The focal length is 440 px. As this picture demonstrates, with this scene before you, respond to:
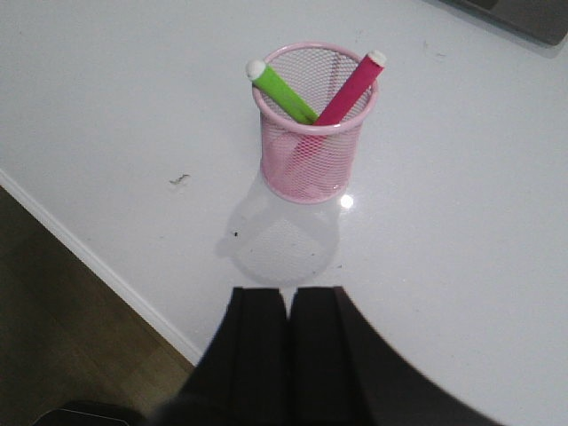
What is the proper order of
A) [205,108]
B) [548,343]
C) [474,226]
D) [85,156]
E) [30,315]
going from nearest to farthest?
[548,343], [474,226], [85,156], [205,108], [30,315]

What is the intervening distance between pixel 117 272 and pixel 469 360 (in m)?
0.27

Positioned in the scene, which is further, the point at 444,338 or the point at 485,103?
the point at 485,103

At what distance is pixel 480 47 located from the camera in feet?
1.60

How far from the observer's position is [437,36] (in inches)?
19.56

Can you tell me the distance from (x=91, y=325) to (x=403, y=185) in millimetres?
943

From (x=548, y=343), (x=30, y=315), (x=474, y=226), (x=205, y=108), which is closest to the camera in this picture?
(x=548, y=343)

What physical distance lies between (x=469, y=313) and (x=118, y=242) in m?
0.28

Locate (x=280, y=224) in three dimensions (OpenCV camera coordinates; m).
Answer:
(0.000, 0.018, 0.366)

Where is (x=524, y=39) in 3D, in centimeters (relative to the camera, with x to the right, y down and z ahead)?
(27.4, -18.4, 49.7)

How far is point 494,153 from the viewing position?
1.345 ft

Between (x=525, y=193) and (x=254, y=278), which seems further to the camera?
(x=525, y=193)

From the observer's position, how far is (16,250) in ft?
3.85

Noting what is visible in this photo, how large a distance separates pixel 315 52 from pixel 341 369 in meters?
0.29

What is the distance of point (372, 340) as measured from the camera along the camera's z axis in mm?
89

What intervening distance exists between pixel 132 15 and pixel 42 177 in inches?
9.06

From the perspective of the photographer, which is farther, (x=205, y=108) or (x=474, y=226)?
(x=205, y=108)

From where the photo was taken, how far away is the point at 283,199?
14.91 inches

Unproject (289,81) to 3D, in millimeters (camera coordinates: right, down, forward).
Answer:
(7, -97, 348)

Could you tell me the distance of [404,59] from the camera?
0.48 metres

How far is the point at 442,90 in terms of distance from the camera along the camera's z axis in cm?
45.2

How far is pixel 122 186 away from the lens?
1.255 ft

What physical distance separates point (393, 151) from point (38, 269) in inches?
41.87
